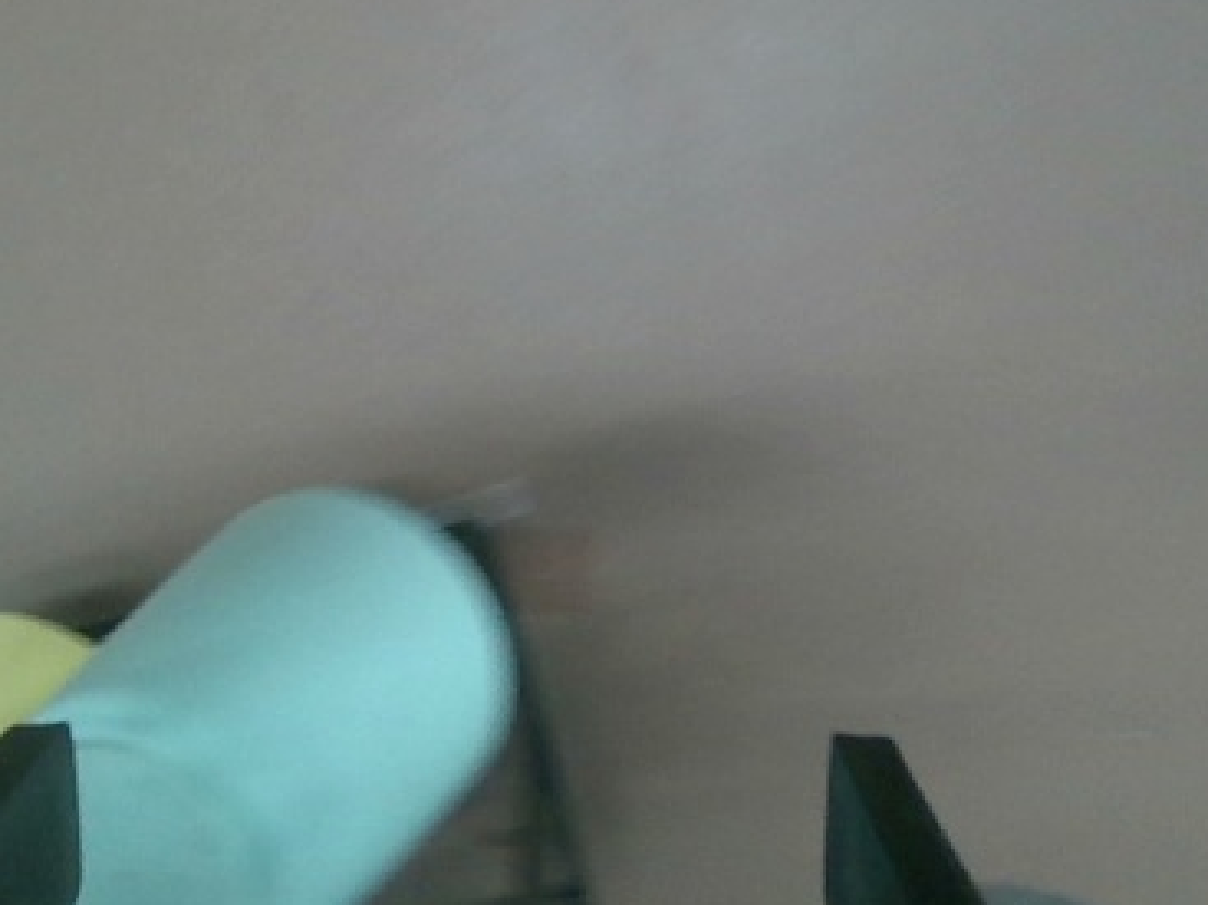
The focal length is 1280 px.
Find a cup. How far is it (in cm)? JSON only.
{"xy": [294, 705], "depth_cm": 21.5}
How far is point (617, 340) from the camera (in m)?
0.36
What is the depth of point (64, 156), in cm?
35.4
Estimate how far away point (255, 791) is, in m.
0.20
